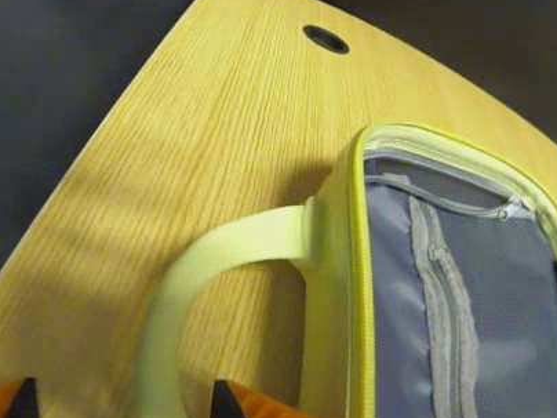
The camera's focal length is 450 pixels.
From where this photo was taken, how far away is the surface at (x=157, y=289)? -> ~171 mm
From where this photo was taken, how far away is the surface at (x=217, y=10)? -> ~391 mm
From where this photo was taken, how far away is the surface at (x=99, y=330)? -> ~151 mm
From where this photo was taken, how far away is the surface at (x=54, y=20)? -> ~465 mm
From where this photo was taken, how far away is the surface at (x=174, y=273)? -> ~176 mm
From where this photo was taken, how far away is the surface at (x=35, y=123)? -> ~561 mm
